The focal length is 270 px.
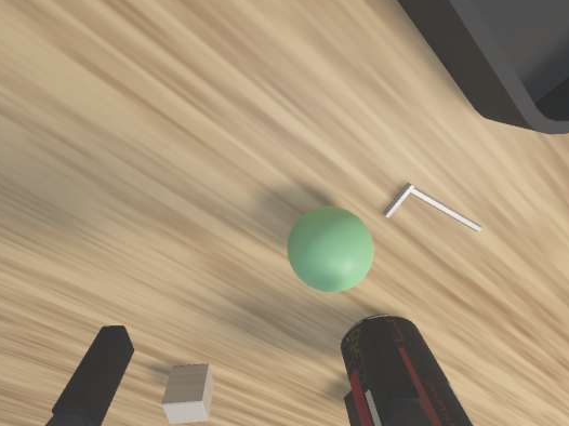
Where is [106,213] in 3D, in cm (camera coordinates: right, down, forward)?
(-9.2, 0.0, 13.6)

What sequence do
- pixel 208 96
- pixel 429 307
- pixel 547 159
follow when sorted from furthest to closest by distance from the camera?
1. pixel 429 307
2. pixel 547 159
3. pixel 208 96

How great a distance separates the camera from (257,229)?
5.80 inches

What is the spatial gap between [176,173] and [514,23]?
15.2 cm

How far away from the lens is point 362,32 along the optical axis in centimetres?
10.7

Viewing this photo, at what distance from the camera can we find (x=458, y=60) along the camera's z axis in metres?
0.104

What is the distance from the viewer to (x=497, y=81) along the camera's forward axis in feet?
0.316

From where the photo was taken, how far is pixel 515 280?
0.589 ft

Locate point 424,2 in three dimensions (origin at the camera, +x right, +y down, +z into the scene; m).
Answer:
(0.047, -0.071, 0.091)

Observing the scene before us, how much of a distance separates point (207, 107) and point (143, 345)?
16.5 centimetres

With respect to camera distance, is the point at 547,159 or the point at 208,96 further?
the point at 547,159

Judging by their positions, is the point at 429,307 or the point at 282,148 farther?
the point at 429,307

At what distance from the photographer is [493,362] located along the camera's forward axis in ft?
0.724

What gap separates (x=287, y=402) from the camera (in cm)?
22.9

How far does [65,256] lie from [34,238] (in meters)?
0.017

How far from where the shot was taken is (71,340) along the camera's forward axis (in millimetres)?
178

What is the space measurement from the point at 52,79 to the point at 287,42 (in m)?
0.097
